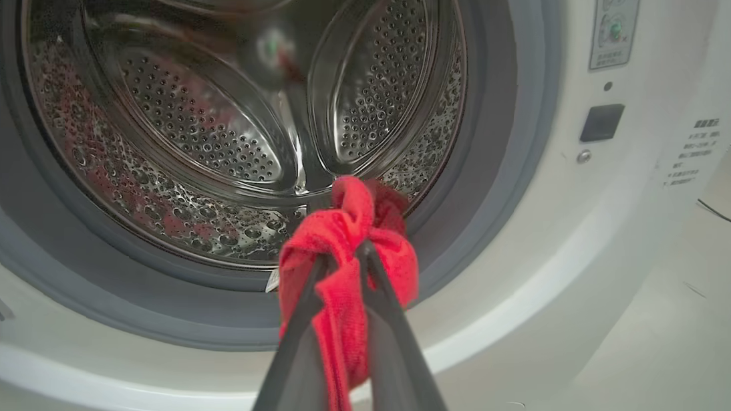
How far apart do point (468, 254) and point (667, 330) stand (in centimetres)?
73.1

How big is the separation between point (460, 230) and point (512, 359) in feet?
0.54

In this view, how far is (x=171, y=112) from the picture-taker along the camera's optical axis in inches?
19.21

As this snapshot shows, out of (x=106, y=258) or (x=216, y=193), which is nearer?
(x=106, y=258)

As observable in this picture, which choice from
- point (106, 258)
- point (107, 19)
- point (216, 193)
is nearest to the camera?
point (106, 258)

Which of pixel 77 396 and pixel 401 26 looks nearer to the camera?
pixel 77 396

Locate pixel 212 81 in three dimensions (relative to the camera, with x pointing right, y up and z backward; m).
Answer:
(-0.230, 0.187, -0.477)

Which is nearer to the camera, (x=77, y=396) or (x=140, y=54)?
(x=77, y=396)

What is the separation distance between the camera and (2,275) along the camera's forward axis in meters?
0.18

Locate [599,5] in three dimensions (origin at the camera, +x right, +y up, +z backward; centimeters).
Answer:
(11.1, 9.5, -15.8)

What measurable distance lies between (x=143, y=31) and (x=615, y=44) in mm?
525

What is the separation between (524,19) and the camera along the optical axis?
154 millimetres

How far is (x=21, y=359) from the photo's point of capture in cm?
20.7

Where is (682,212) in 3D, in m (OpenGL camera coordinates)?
(0.229, -0.005, -0.240)

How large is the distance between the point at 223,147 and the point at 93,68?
0.663ft

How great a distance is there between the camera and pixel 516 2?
0.482 feet

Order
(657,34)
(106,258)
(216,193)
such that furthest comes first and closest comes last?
(216,193)
(106,258)
(657,34)

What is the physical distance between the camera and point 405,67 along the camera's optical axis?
523 millimetres

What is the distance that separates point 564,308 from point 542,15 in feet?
0.76

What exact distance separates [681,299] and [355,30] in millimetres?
917

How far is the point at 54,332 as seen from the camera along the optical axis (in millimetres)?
207

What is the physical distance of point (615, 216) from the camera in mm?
239

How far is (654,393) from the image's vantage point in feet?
1.85
